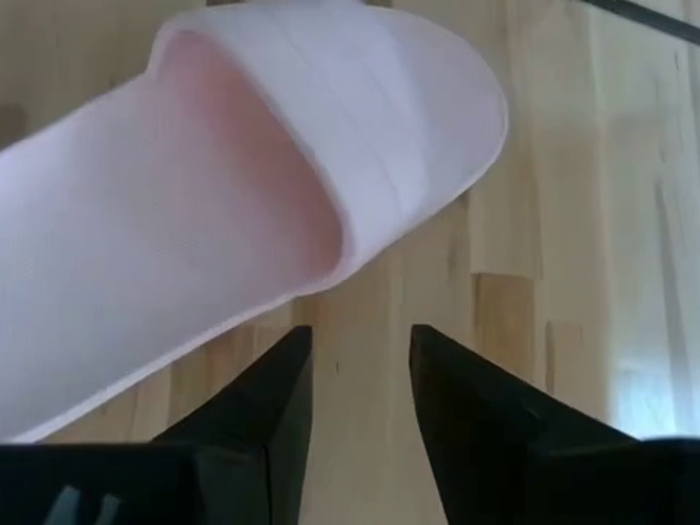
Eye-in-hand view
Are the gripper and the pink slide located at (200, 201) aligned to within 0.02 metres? no
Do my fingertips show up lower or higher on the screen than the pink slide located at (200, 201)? lower
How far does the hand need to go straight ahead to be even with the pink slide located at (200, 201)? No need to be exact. approximately 0.05 metres
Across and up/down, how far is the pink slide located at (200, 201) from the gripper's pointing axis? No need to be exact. left by 0.05 metres and up by 0.02 metres
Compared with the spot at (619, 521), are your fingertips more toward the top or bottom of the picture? top
